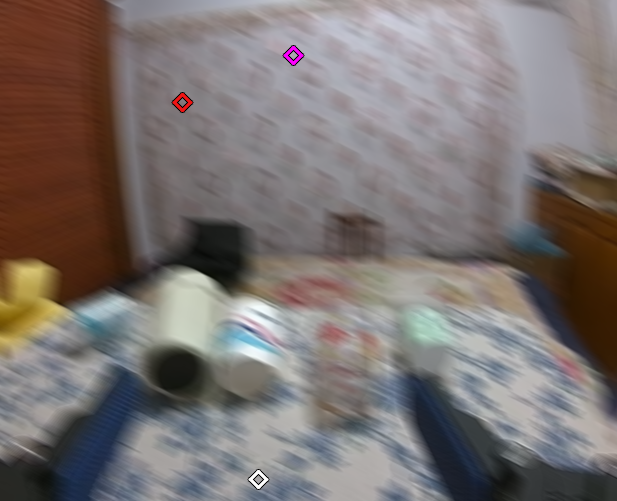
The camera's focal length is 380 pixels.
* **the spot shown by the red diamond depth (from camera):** 2.10 metres
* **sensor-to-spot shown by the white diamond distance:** 0.24 metres
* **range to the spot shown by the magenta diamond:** 1.98 metres
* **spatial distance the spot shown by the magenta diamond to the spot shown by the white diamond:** 2.16 metres
